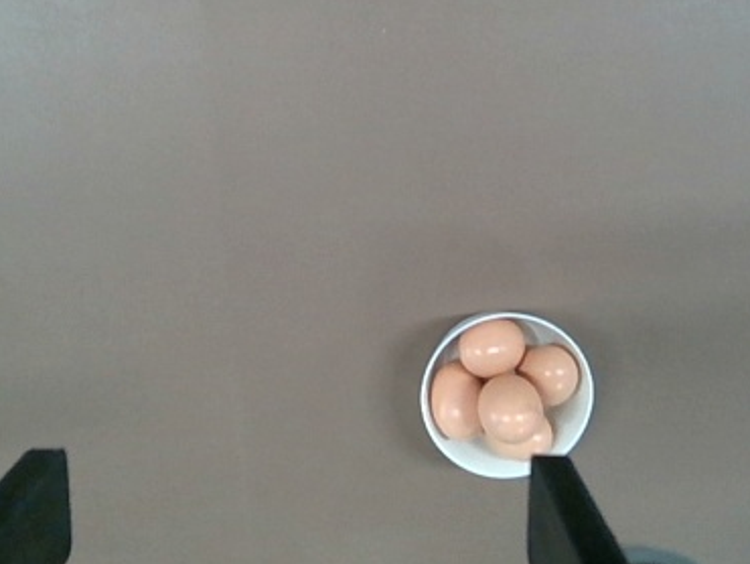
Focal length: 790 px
To grasp the brown egg near x=489, y=349, the gripper must open about 0.045 m.
